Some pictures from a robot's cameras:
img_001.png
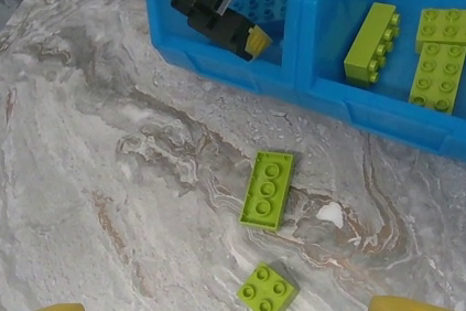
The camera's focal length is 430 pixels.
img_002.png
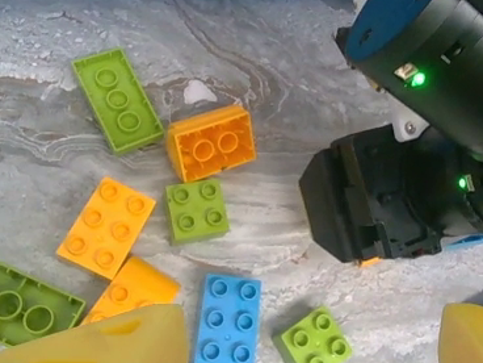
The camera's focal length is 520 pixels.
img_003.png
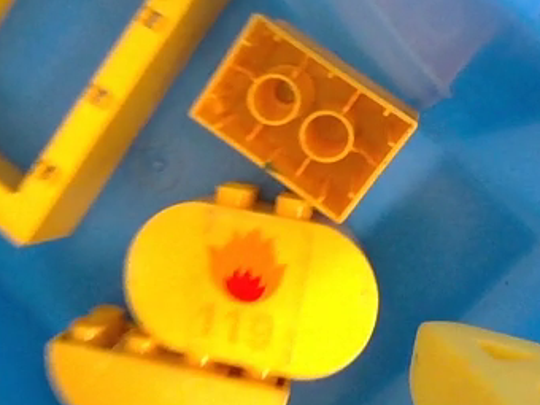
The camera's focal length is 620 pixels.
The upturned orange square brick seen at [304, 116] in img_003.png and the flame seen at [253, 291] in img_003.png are 44 mm apart.
